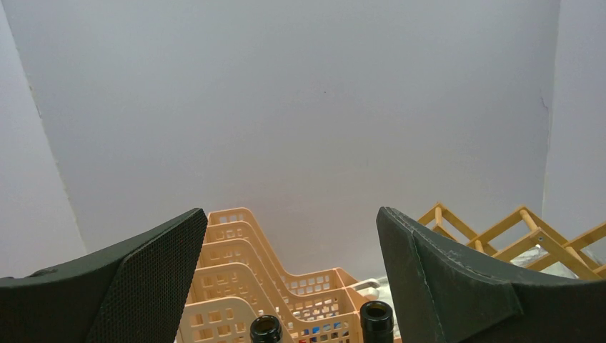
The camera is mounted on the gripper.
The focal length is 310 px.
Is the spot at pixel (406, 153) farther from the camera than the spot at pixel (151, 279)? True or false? True.
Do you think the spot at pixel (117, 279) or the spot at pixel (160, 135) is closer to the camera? spot at pixel (117, 279)
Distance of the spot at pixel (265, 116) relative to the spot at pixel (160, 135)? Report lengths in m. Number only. 0.220
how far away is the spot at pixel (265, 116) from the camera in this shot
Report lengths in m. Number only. 0.669
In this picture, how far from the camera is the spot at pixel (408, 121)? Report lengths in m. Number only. 0.738
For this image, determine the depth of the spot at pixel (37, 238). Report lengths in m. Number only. 0.524
